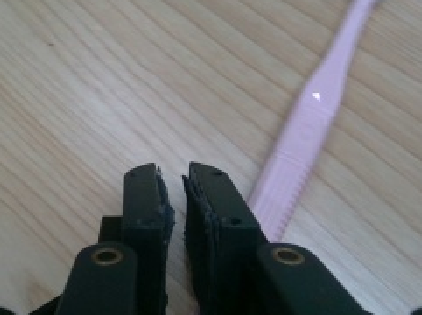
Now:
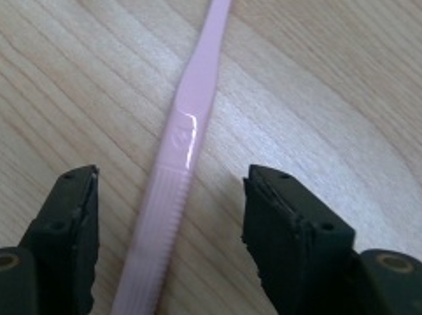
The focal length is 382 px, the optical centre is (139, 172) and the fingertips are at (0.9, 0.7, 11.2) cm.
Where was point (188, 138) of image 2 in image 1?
[312, 134]
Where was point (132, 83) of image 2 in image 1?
[255, 95]
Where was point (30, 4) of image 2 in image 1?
[159, 32]
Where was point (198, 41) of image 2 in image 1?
[322, 63]
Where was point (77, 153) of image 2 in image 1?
[198, 154]
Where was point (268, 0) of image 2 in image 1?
[387, 35]
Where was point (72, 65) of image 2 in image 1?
[197, 81]
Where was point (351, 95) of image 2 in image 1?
out of view
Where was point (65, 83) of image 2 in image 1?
[190, 94]
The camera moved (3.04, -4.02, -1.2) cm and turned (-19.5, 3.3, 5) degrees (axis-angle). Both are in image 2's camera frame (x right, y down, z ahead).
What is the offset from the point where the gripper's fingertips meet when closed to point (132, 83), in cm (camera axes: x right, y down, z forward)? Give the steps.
In image 1: (255, 95)
Lens distortion: small
Corrected for the turn = (255, 95) rotated by (19.5, -3.3, -5) degrees = (232, -65)
Shift in y = -65 - 83 = -148 px
Pixels from centre = -65 - 172 = -237 px
Depth = (focal length * move down - pixels from centre * move ahead) / shift = (382 * (-4.02) - (-237) * (-1.2)) / (-148) = (-1535.64 - 284.4) / (-148) = -1820.04 / (-148) = 12.3 cm
Right of the camera = (x - centre x) * depth / focal length = (132 - 139) * 12.3 / 382 = -0.2 cm
Down from the camera = (y - centre y) * depth / focal length = (83 - 172) * 12.3 / 382 = -2.9 cm
Offset = (right, down, depth) - fingertips = (-0.2, -2.9, 12.3) - (0.9, 0.7, 11.2) = (-1.1, -3.6, 1.1) cm
Between the fingers? no
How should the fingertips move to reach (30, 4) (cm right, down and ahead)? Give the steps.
In image 1: (159, 32)
Lens distortion: small
Corrected for the turn = (159, 32) rotated by (19.5, -3.3, -5) degrees = (117, -145)
Shift in y = -145 - 4 = -149 px
Pixels from centre = -145 - 172 = -317 px
Depth = (focal length * move down - pixels from centre * move ahead) / shift = (382 * (-4.02) - (-317) * (-1.2)) / (-149) = (-1535.64 - 380.4) / (-149) = -1916.04 / (-149) = 12.9 cm
Right of the camera = (x - centre x) * depth / focal length = (30 - 139) * 12.9 / 382 = -3.7 cm
Down from the camera = (y - centre y) * depth / focal length = (4 - 172) * 12.9 / 382 = -5.7 cm
Offset = (right, down, depth) - fingertips = (-3.7, -5.7, 12.9) - (0.9, 0.7, 11.2) = (-4.6, -6.4, 1.7) cm
Between the fingers? no
